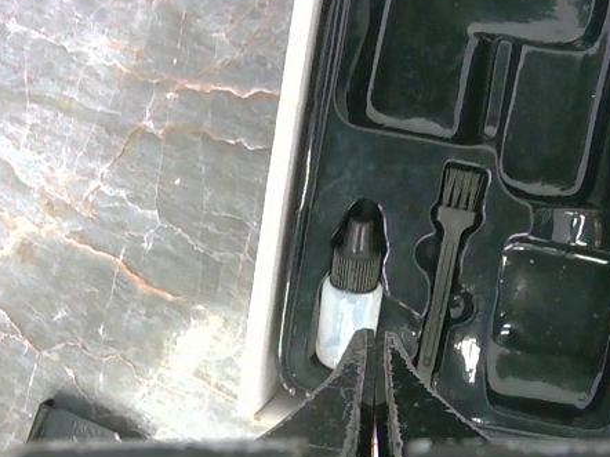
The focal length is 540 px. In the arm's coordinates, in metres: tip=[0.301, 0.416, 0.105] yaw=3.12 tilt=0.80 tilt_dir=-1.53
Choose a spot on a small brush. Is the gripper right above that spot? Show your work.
Small brush: at (461, 187)
Going straight down, the gripper lands at: (384, 320)
Error right in the picture ≈ 0.026 m
Error up in the picture ≈ 0.045 m
Picture right, in the arm's axes = (cos(yaw), sin(yaw)) = (cos(3.12), sin(3.12)) = (-1.000, 0.022)
Picture up, in the arm's axes = (-sin(yaw), cos(yaw)) = (-0.022, -1.000)
Move = error right × picture right + error up × picture up = 0.026 × (-1.000, 0.022) + 0.045 × (-0.022, -1.000) = (-0.027, -0.044) m
Target = tip + move = (0.301, 0.416) + (-0.027, -0.044) = (0.274, 0.372) m
Length of the move = √((-0.027)² + (-0.044)²) = 0.052 m
Lined up (within 0.02 m)? 0.052 ≥ 0.02, so no
